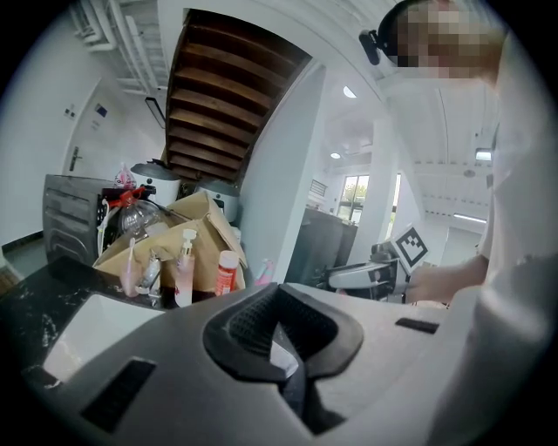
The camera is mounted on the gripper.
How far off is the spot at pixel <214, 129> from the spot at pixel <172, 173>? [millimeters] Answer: Just about 868 millimeters.
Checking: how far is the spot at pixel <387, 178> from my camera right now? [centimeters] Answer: I'd say 105.1 centimeters.
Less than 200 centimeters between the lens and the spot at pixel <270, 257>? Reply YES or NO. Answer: YES
